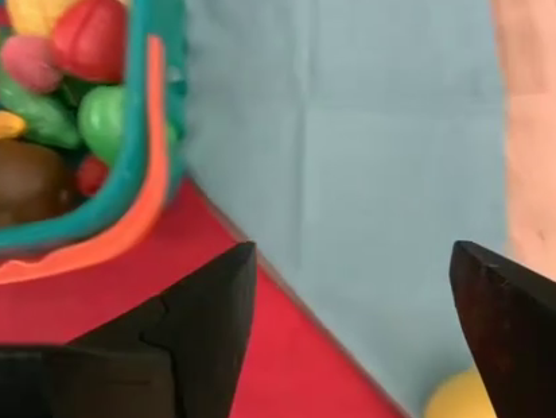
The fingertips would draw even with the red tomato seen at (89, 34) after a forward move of 13.1 centimeters.
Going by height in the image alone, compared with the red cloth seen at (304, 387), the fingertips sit higher.
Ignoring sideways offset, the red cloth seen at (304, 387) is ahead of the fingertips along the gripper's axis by 7.8 centimeters.
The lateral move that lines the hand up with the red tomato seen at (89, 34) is 11.7 centimeters to the left.
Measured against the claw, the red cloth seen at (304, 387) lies left.
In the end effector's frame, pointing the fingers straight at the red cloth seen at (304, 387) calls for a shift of 1.0 centimeters to the left and 11.6 centimeters down.
